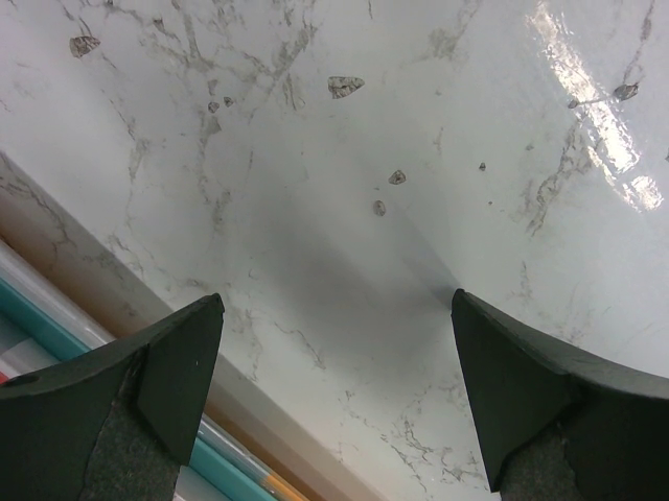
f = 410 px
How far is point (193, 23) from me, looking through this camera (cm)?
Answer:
About 12.5 cm from the camera.
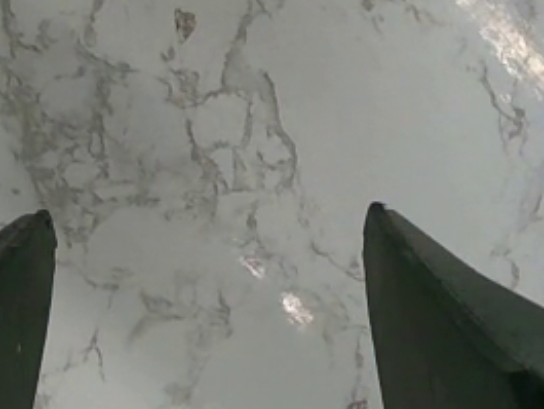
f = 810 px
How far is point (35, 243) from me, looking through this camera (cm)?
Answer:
About 13.3 cm from the camera.
